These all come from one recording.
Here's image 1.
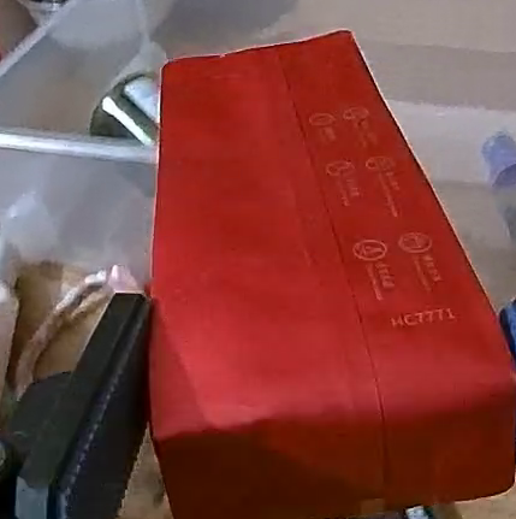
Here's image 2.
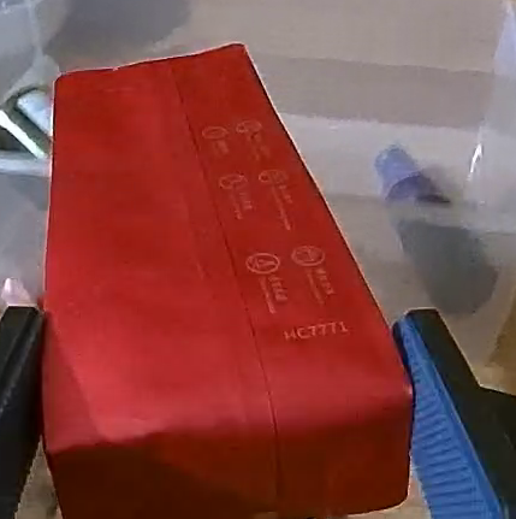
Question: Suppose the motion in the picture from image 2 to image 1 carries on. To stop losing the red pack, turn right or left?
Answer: Right.

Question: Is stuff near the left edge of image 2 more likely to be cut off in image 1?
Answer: No.

